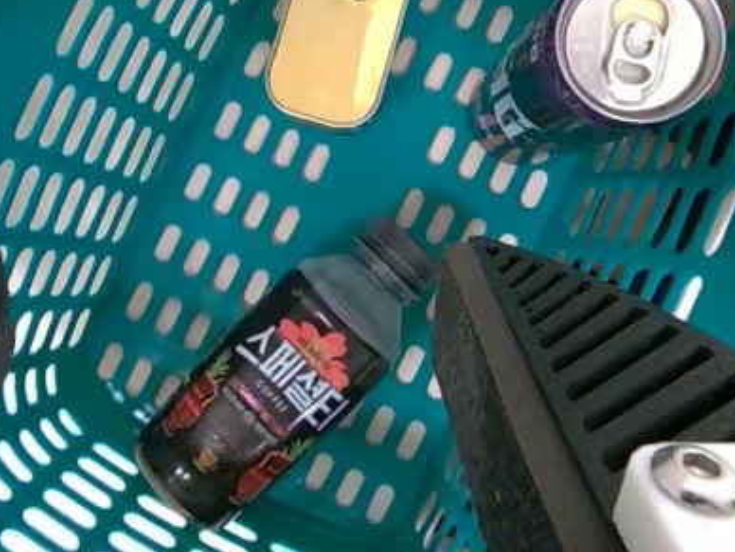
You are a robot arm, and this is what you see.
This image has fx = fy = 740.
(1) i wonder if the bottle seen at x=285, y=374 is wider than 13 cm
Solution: nope
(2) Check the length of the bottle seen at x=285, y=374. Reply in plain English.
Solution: Roughly 16.1 cm.
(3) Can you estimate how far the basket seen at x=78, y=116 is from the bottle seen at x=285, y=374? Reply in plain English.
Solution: The distance is about 14.2 cm.
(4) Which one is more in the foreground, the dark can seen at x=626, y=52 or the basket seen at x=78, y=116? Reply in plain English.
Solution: The dark can is closer.
